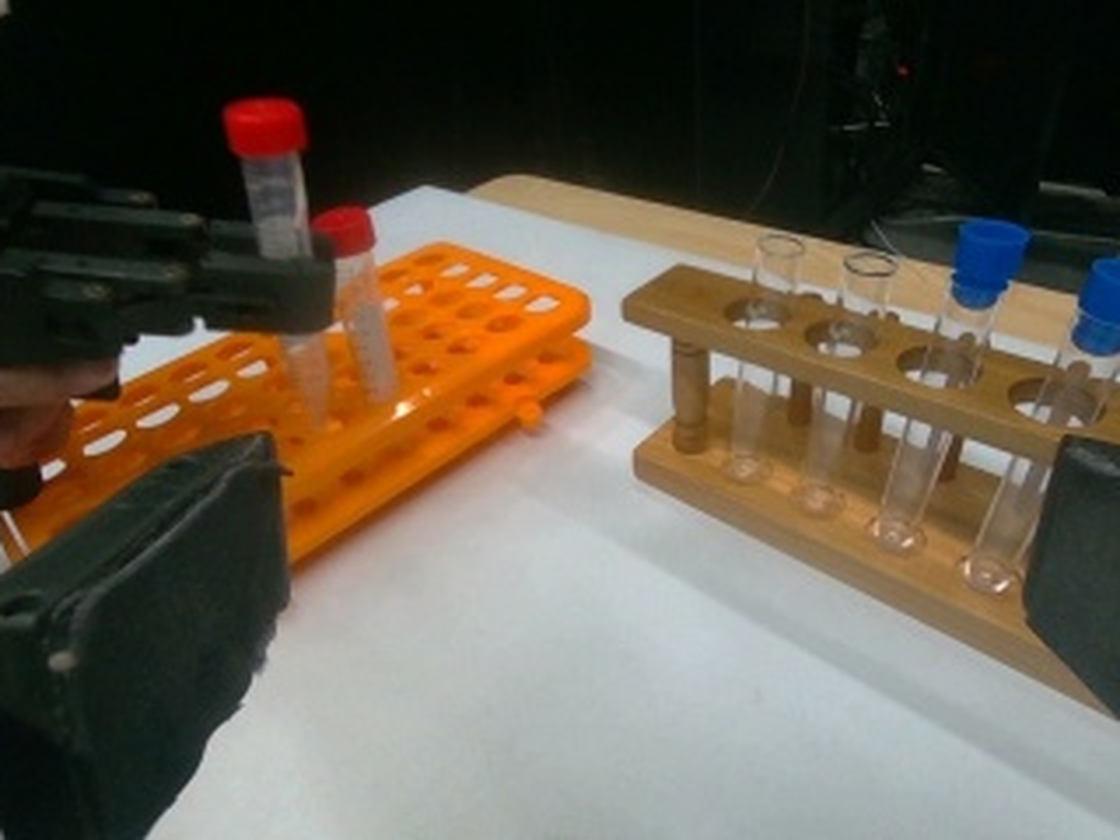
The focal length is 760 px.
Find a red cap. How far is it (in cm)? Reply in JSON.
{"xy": [264, 120], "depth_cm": 21.1}
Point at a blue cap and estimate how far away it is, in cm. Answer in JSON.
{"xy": [992, 239], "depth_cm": 19.2}
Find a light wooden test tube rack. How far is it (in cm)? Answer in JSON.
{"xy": [684, 306], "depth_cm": 26.2}
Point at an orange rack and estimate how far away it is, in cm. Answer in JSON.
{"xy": [488, 323], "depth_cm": 34.5}
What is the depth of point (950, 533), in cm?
25.9
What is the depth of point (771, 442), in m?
0.31
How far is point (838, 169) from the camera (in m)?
1.69
